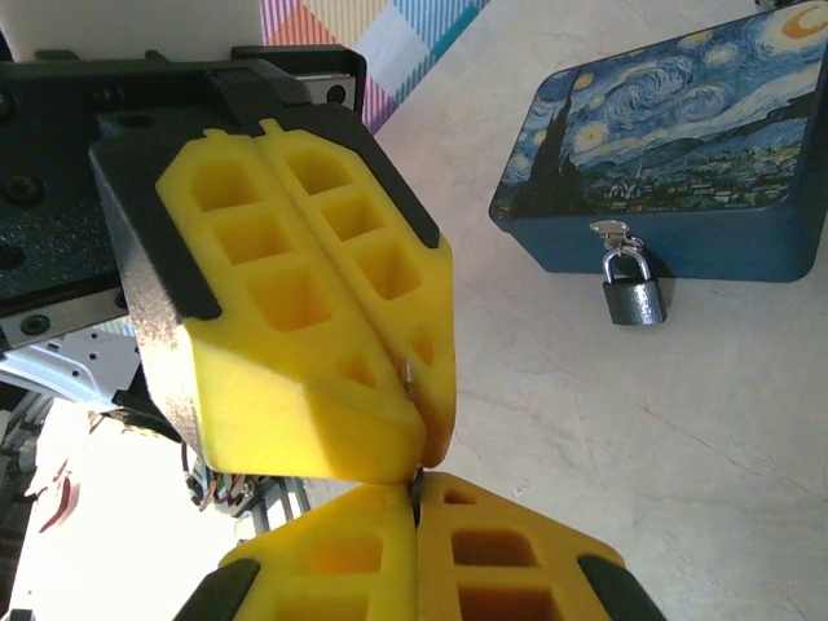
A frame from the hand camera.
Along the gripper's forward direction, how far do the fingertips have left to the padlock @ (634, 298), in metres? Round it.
about 0.21 metres
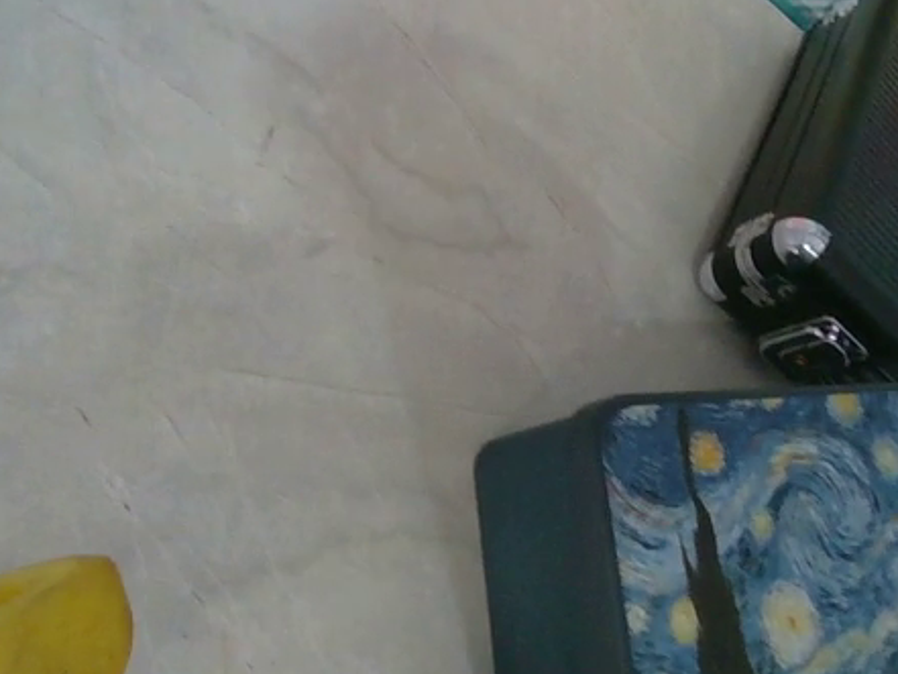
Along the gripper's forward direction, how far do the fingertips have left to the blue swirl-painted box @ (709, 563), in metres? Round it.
about 0.10 metres
